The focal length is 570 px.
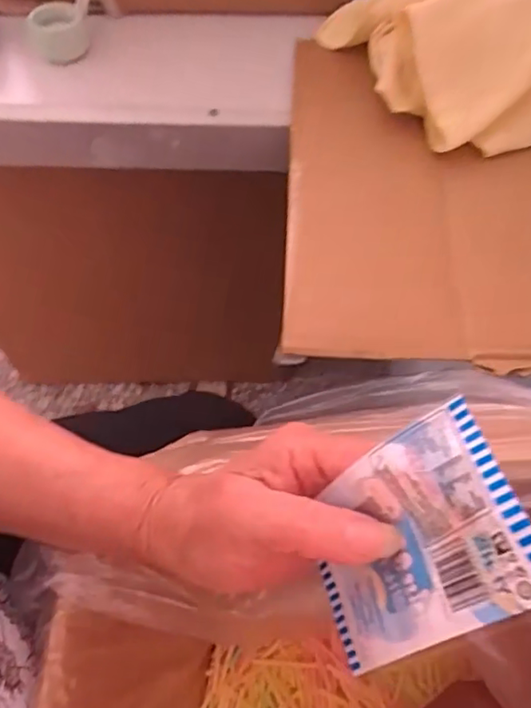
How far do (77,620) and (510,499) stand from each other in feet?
0.742

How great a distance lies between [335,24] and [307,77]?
8.0 centimetres

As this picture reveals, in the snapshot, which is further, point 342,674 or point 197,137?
point 197,137

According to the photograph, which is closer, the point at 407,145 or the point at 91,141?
the point at 407,145

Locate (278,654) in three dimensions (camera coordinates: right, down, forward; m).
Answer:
(0.010, 0.221, 0.433)

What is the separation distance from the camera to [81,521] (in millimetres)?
274

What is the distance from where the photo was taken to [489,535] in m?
0.180

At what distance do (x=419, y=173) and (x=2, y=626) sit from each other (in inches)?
16.48

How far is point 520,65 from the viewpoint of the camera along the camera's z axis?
462 millimetres

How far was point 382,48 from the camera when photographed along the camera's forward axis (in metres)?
0.494

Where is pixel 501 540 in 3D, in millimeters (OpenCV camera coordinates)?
(72, 56, 175)

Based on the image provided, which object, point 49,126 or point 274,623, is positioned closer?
point 274,623

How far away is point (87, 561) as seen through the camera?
0.309m

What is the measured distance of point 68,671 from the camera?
0.284 metres

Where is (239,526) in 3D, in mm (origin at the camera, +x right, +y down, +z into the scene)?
(-10, 65, 221)

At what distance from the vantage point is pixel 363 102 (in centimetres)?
49.7

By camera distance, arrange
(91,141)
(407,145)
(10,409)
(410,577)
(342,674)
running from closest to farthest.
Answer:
(410,577) < (10,409) < (342,674) < (407,145) < (91,141)

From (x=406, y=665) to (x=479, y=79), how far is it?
0.458 m

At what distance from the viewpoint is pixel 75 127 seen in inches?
20.32

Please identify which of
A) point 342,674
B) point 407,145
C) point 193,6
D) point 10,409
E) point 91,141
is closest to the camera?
point 10,409

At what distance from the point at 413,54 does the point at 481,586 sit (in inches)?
16.50

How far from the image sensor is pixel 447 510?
0.190 m

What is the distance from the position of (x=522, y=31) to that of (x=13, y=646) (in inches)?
21.91
